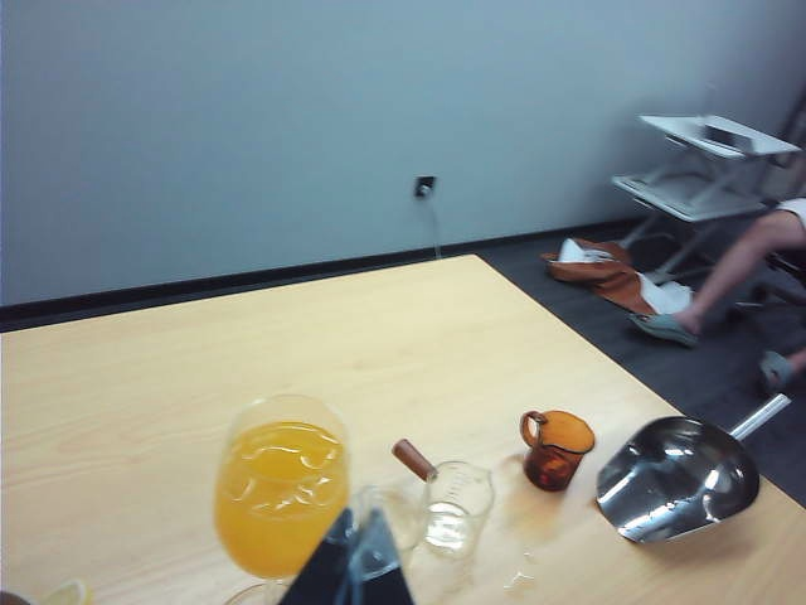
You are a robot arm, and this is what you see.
How far ahead of the fingertips, along the gripper's axis, is the goblet, in centimetres? Leave out the unit.
14.6
Left or right: which way must the jaws travel to line up with the goblet?
left
